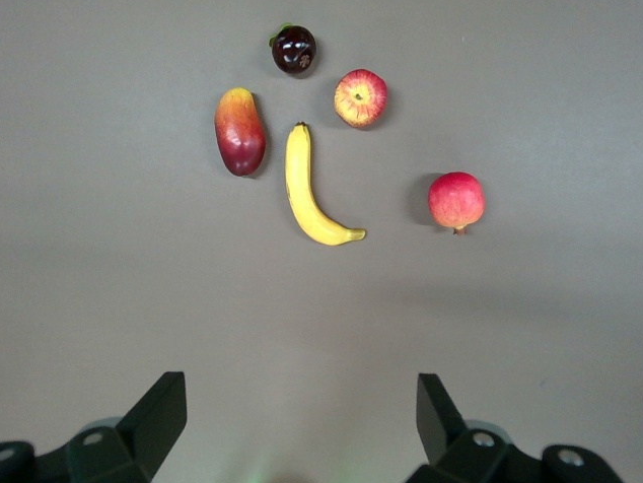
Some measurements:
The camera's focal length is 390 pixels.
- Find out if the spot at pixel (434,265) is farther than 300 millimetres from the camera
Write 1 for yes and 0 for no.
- 1
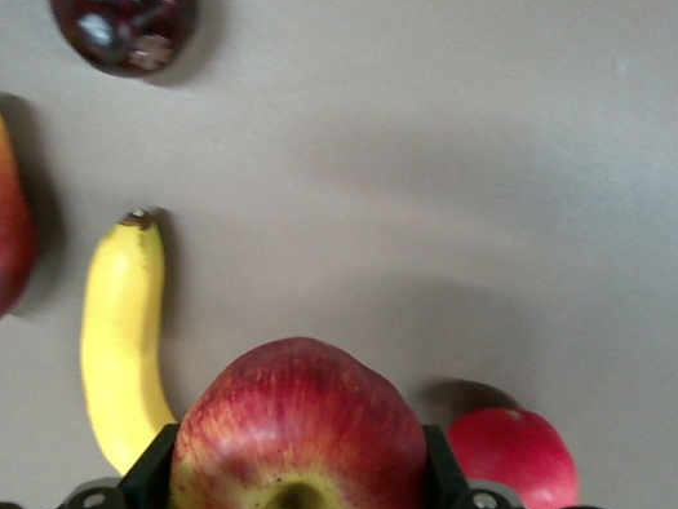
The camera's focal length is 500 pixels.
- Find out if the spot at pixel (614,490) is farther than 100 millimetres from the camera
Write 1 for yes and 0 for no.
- 1
